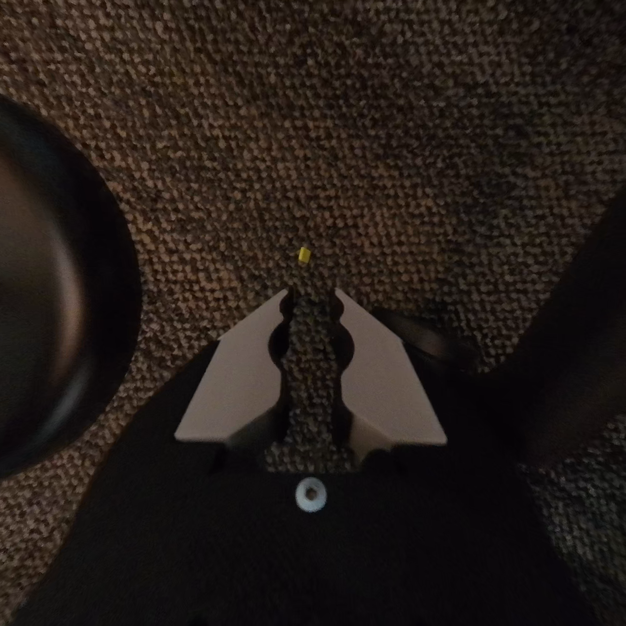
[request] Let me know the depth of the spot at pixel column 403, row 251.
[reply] Roughly 173 millimeters.
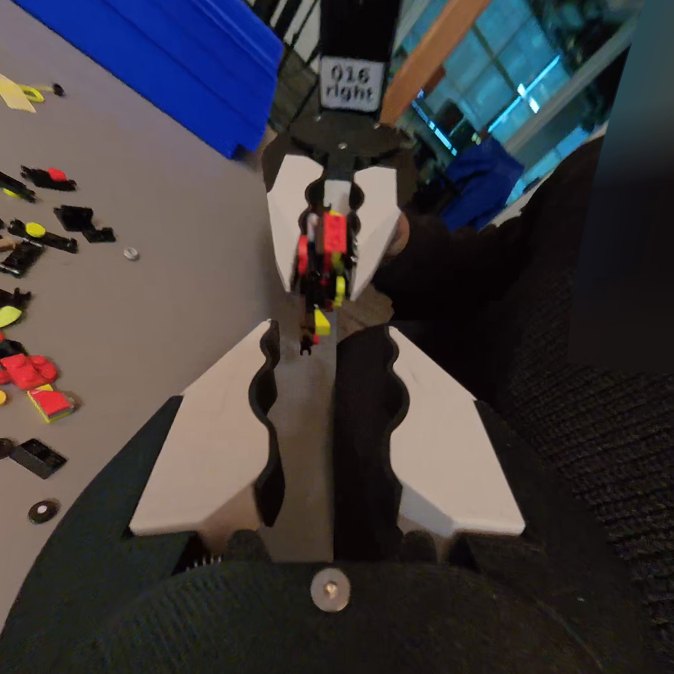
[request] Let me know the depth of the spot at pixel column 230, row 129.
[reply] Roughly 387 millimeters.
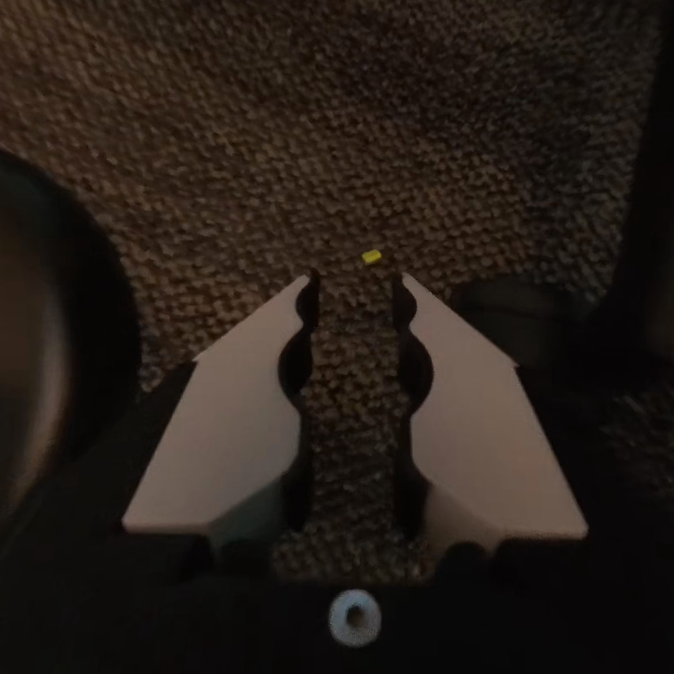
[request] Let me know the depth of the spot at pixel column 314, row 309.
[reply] Roughly 121 millimeters.
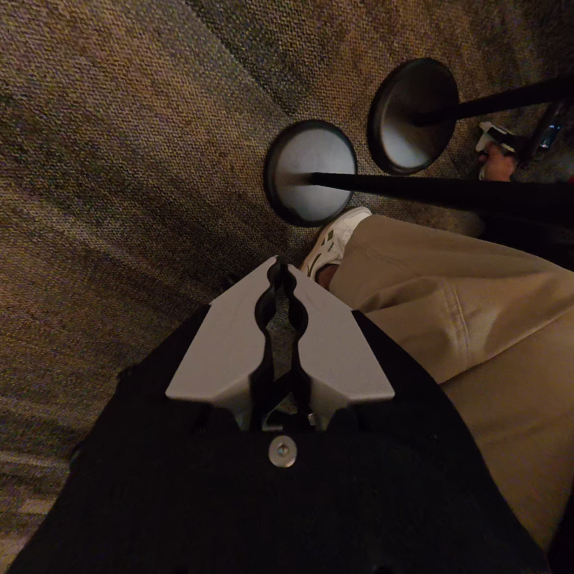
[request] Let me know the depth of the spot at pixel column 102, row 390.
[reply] Roughly 708 millimeters.
